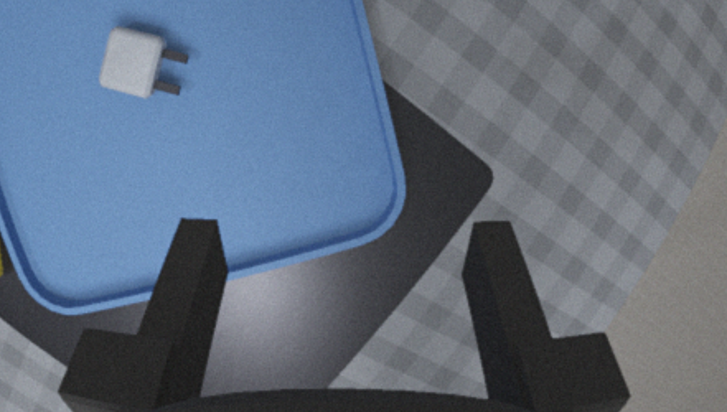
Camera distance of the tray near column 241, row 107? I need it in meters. approximately 0.326 m
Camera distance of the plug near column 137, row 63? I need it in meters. approximately 0.286 m
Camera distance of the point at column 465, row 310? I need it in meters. approximately 0.408 m
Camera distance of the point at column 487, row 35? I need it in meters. approximately 0.346 m
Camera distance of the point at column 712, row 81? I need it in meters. approximately 0.401 m
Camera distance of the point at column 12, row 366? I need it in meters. approximately 0.351 m
